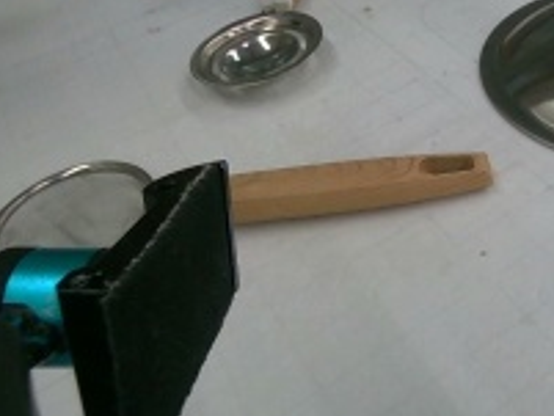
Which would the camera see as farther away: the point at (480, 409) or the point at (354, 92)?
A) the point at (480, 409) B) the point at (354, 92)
B) the point at (354, 92)
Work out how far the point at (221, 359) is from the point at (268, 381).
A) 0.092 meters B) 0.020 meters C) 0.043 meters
B) 0.020 meters
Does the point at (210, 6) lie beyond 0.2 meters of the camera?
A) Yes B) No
A) Yes
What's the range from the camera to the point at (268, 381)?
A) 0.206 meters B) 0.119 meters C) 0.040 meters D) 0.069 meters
A) 0.206 meters
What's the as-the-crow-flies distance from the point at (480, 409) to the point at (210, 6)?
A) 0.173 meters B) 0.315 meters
B) 0.315 meters
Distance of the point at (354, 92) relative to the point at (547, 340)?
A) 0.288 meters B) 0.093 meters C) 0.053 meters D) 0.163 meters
D) 0.163 meters
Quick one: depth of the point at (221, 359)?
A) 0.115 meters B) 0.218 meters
B) 0.218 meters
